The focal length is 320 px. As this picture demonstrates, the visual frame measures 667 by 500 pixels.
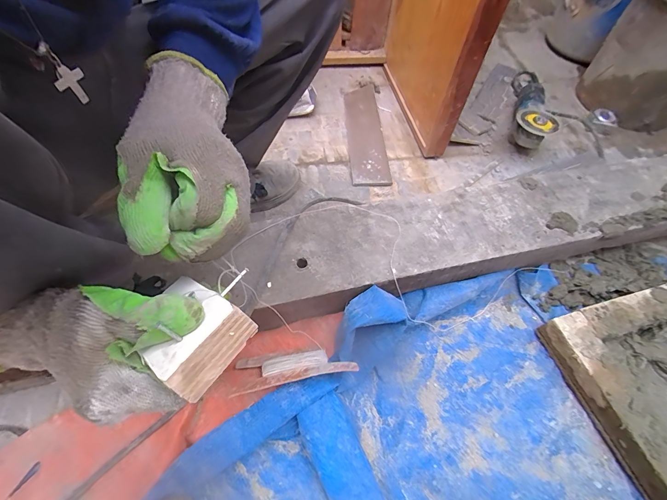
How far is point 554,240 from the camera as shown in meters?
0.51

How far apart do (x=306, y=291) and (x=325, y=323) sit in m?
0.09

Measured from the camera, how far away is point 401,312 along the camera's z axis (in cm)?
46.4

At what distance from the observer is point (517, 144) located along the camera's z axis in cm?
74.9

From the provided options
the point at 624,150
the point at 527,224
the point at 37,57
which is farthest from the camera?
the point at 624,150

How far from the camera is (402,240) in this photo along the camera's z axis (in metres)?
0.50

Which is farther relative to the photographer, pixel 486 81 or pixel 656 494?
pixel 486 81

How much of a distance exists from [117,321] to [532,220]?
0.57m

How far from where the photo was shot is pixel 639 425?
418 mm

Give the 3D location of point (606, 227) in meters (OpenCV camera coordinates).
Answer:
(0.441, -0.037, 0.524)

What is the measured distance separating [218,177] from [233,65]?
0.16 metres

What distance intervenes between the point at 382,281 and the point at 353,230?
0.10m

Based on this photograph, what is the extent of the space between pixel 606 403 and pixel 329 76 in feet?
3.01

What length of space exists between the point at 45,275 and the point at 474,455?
0.52 m

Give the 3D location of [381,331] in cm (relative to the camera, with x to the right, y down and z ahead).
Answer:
(7.1, 12.0, 48.0)

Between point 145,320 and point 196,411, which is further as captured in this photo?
point 196,411

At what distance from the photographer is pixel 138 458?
41.6 centimetres

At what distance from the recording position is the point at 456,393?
494mm

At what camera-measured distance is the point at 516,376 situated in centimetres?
50.5

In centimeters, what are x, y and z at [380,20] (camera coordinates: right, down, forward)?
(12.7, -62.3, 88.0)

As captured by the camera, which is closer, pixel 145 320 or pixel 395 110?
pixel 145 320

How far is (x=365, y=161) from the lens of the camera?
735mm

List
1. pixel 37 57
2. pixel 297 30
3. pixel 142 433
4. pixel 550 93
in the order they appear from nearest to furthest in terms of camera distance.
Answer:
pixel 37 57
pixel 297 30
pixel 142 433
pixel 550 93
